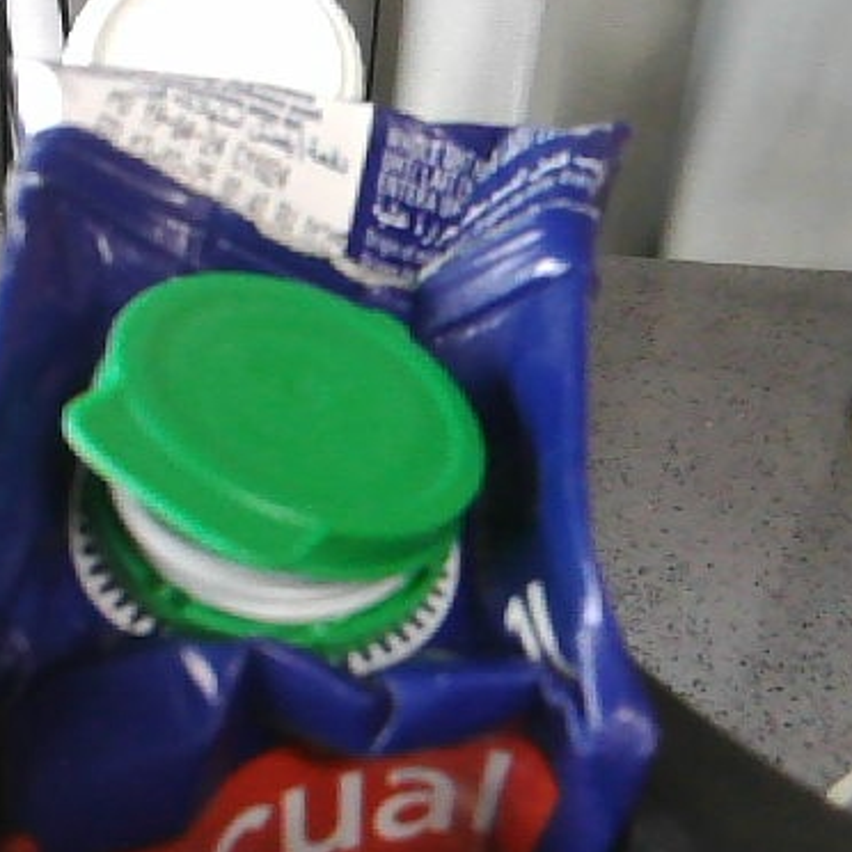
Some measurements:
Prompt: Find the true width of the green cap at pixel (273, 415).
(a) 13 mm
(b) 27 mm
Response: (b)

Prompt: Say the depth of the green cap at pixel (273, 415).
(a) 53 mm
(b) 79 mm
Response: (b)

